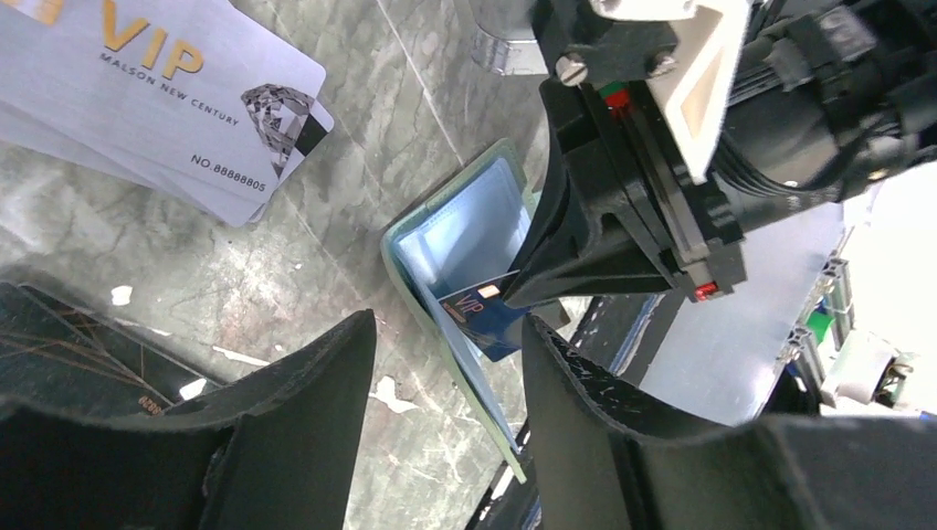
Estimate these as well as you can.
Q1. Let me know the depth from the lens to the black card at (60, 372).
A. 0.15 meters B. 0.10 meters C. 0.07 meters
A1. A

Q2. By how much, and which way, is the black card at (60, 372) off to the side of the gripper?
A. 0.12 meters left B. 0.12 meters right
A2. A

